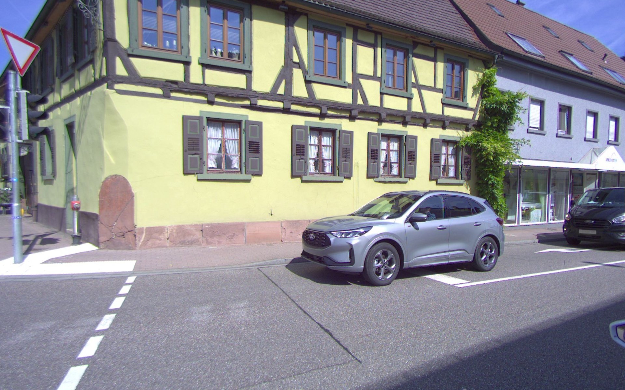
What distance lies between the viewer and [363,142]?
1020 cm

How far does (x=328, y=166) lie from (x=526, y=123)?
1006 centimetres

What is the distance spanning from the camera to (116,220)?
7407 millimetres

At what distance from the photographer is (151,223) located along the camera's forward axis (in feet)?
25.0

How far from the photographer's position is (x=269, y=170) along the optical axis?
8915 millimetres

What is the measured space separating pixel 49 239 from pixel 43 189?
384 cm

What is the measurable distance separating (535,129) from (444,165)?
5.41 m

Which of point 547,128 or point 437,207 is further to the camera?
point 547,128

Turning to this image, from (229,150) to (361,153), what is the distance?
4.11 m

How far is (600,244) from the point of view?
10.5 metres

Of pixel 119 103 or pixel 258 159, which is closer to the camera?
pixel 119 103

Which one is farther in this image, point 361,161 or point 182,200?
point 361,161

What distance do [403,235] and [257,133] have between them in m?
4.94

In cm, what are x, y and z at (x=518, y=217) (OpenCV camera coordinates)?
(899, 84, 1414)

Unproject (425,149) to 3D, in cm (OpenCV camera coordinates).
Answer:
(391, -165, 1133)

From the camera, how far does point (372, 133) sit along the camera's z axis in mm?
10271

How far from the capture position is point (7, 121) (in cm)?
622

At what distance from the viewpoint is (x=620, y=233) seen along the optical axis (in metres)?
9.57

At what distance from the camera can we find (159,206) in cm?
772

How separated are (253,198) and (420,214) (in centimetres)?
464

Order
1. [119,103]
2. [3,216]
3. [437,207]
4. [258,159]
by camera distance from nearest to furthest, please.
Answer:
[437,207]
[119,103]
[258,159]
[3,216]

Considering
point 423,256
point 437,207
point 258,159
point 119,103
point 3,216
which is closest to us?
point 423,256

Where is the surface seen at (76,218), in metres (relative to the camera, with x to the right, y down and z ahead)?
(-5.97, 0.51, 8.02)
